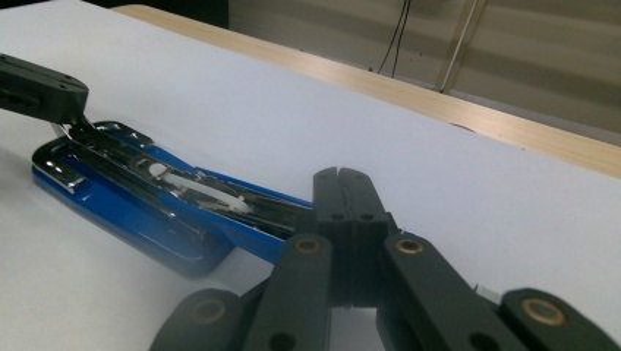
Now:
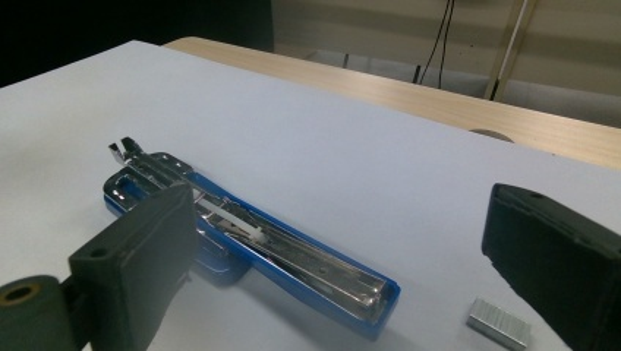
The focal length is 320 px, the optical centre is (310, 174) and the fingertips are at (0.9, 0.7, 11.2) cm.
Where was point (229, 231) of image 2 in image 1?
[204, 207]
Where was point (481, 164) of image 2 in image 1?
[458, 152]
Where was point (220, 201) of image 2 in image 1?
[193, 176]
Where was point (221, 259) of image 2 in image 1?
[195, 245]
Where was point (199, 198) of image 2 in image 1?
[166, 173]
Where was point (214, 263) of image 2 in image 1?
[186, 251]
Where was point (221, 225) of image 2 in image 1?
[195, 202]
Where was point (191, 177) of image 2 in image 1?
[151, 151]
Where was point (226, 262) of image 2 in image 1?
[200, 249]
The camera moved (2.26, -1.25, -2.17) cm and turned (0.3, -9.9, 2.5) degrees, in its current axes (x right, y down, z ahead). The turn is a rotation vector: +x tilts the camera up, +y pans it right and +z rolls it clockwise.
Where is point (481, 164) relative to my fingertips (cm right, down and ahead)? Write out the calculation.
Match in image 1: (458, 152)
Lens distortion: small
Corrected for the turn = (458, 152) rotated by (-0.3, 9.9, -2.5) degrees = (530, 143)
Shift in x = 530 − 481 = 49 px
Pixels from centre = 530 − 310 = 220 px
Depth = (focal length × move right − pixels from centre × move ahead) ÷ shift = (320 × 2.26 − 220 × (-2.17)) ÷ 49 = (723.2 − (-477.4)) ÷ 49 = 1200.6 ÷ 49 = 24.5 cm
Right of the camera = (x − centre x) × depth ÷ focal length = (481 − 310) × 24.5 ÷ 320 = 13.1 cm
Down from the camera = (y − centre y) × depth ÷ focal length = (164 − 174) × 24.5 ÷ 320 = -0.8 cm
Offset = (right, down, depth) − fingertips = (13.1, -0.8, 24.5) − (0.9, 0.7, 11.2) = (12.2, -1.5, 13.3) cm
Between the fingers? no
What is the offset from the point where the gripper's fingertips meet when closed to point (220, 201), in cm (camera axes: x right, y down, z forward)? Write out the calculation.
Match in image 1: (193, 176)
Lens distortion: small
Corrected for the turn = (193, 176) rotated by (-0.3, 9.9, -2.5) degrees = (253, 181)
Shift in x = 253 − 220 = 33 px
Pixels from centre = 253 − 310 = -57 px
Depth = (focal length × move right − pixels from centre × move ahead) ÷ shift = (320 × 2.26 − (-57) × (-2.17)) ÷ 33 = (723.2 − 123.69) ÷ 33 = 599.51 ÷ 33 = 18.2 cm
Right of the camera = (x − centre x) × depth ÷ focal length = (220 − 310) × 18.2 ÷ 320 = -5.1 cm
Down from the camera = (y − centre y) × depth ÷ focal length = (201 − 174) × 18.2 ÷ 320 = 1.5 cm
Offset = (right, down, depth) − fingertips = (-5.1, 1.5, 18.2) − (0.9, 0.7, 11.2) = (-6.0, 0.8, 7.0) cm
Between the fingers? no
